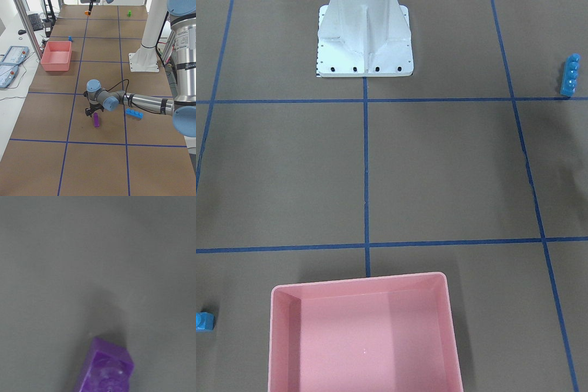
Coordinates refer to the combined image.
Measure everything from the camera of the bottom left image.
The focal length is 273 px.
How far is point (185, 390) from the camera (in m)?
0.23
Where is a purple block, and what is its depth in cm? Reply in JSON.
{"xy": [105, 382], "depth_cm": 18.9}
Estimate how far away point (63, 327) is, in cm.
22.8
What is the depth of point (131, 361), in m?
0.21
